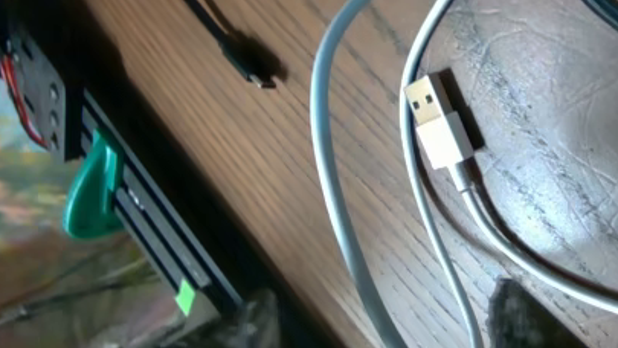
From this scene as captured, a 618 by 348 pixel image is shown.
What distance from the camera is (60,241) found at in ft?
5.033

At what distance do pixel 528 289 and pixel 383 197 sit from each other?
0.054 meters

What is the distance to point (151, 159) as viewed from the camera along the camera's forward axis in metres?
0.260

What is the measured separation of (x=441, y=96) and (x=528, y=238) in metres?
0.046

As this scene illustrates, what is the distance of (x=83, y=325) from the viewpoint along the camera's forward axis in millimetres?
1448

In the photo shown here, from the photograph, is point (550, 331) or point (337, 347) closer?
point (550, 331)

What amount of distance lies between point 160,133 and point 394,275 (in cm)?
15.6

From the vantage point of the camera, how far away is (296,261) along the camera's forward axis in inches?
8.50

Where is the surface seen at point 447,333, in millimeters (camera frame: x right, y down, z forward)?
(47, 54, 163)

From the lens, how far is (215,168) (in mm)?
242

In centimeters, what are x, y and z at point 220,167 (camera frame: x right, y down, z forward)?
(-4.0, -0.3, 23.8)

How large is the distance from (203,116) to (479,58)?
0.144 m

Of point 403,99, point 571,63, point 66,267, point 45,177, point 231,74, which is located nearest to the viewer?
point 571,63

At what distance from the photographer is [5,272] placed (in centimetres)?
144.3

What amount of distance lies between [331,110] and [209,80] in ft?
0.243

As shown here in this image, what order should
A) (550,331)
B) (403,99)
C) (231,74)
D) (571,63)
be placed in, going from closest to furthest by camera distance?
1. (550,331)
2. (571,63)
3. (403,99)
4. (231,74)

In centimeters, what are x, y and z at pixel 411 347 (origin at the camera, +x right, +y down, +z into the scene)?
(3.7, 6.3, 17.8)

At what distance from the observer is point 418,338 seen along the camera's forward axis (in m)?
0.174

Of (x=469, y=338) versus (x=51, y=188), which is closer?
(x=469, y=338)

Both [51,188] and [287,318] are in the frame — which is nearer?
[287,318]

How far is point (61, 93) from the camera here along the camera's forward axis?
0.280 meters

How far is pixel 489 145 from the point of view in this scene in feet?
0.427

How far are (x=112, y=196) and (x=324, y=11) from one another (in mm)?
184
